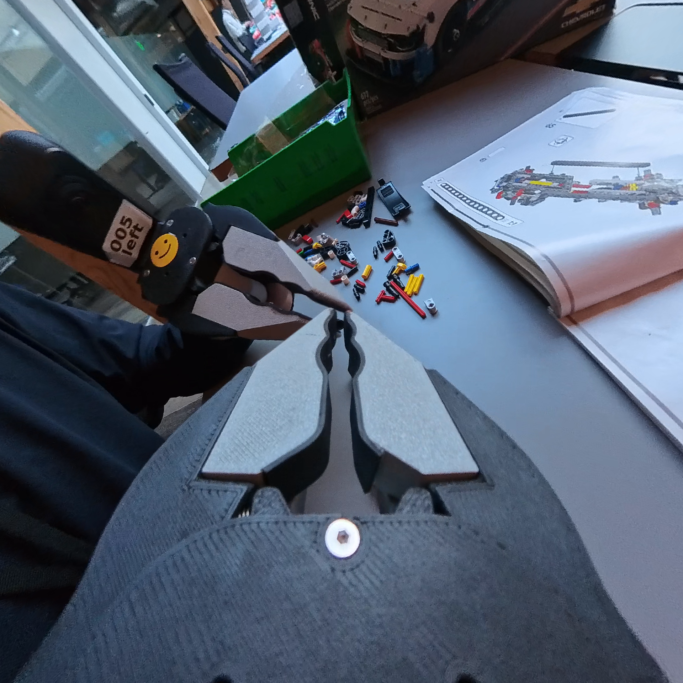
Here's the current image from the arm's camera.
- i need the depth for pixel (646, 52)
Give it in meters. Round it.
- 0.31 m
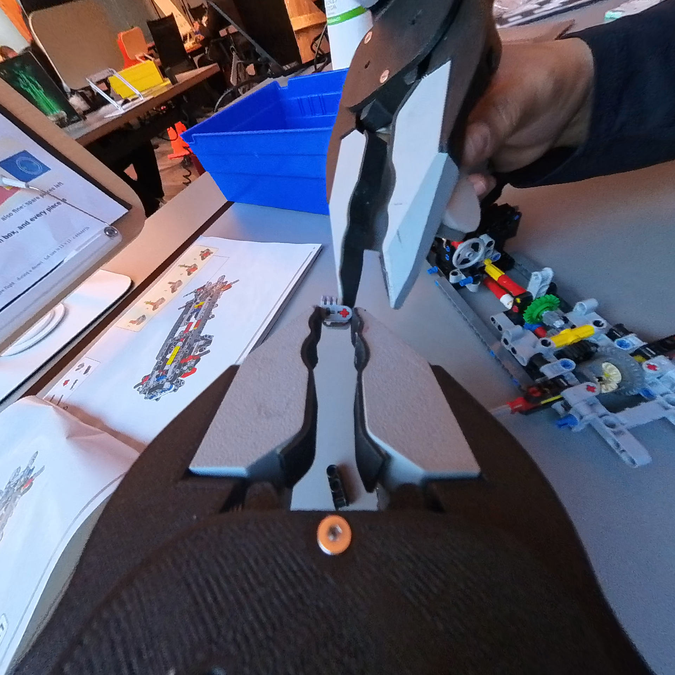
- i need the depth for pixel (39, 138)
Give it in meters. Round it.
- 0.30 m
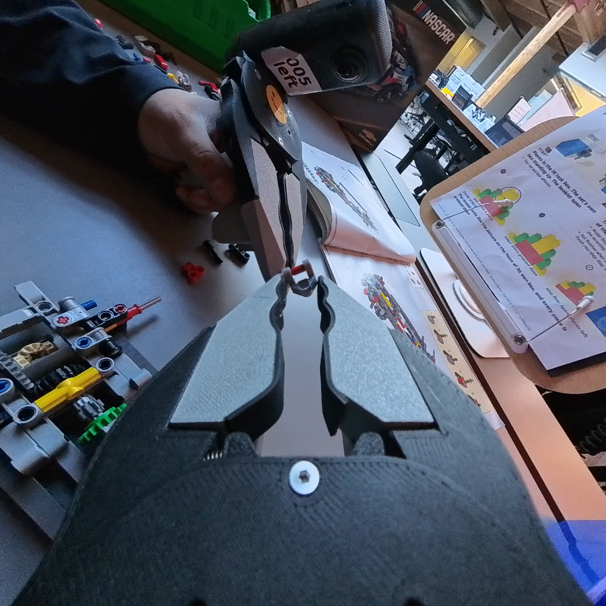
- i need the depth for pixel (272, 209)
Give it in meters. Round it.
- 0.17 m
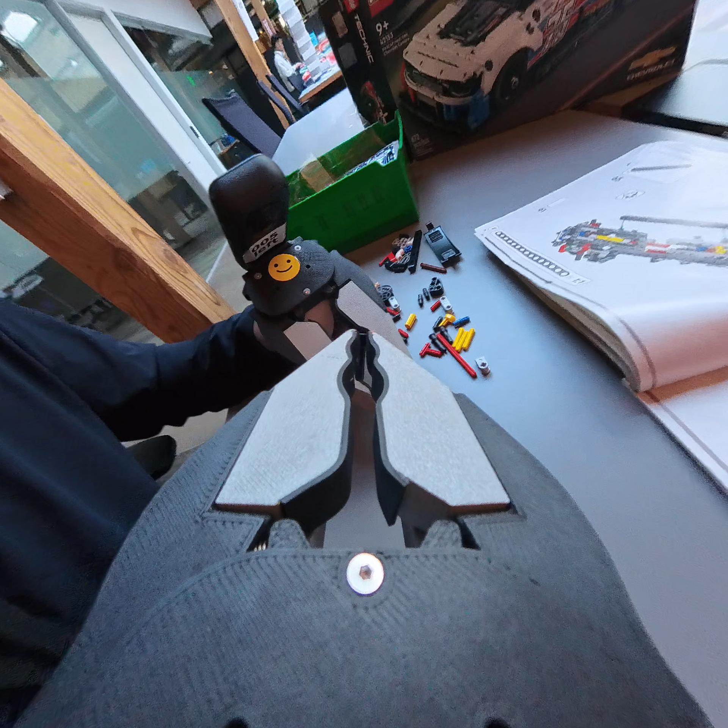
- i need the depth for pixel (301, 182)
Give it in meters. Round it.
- 0.60 m
